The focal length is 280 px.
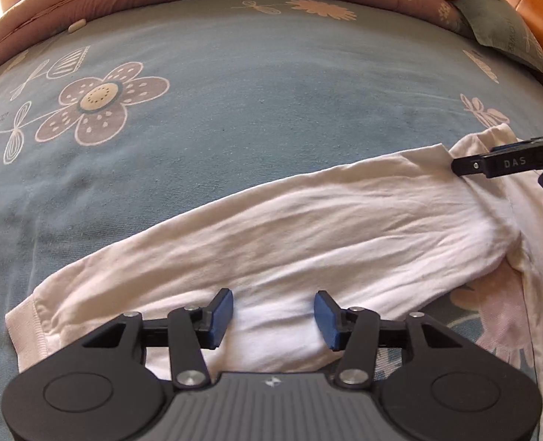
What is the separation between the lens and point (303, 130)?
0.781 ft

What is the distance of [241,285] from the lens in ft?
0.536

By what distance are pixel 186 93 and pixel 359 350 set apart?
279 mm

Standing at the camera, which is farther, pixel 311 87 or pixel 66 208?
pixel 311 87

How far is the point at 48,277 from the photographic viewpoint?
5.88 inches

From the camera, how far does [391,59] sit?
350 millimetres

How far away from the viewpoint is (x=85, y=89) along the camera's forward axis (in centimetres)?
26.9

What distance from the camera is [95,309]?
14.5 cm

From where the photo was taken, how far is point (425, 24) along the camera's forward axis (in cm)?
53.1

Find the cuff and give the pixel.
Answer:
(29,326)

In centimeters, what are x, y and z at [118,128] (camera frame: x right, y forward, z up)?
(-14.9, 23.1, 9.1)

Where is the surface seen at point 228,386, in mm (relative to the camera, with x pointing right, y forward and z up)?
(-10, 56, -39)

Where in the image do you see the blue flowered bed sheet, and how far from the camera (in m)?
[257,104], 0.253 m

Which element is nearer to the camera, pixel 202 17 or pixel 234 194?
pixel 234 194

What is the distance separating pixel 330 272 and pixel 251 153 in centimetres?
11.3

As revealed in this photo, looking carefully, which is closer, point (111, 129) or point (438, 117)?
point (111, 129)

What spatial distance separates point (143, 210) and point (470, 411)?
0.680ft

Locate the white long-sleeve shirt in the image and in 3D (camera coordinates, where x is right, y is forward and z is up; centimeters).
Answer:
[312, 240], at (2.7, 18.1, -1.3)

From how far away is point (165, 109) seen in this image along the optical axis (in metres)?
0.245

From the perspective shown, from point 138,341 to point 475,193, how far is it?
0.297 metres
